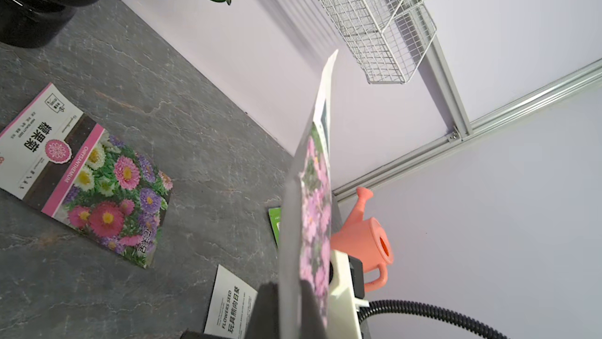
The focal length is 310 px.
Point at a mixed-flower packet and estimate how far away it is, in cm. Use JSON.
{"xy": [52, 159], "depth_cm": 29.2}
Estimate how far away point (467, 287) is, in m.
0.690
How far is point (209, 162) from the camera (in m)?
0.491
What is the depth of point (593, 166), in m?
0.668
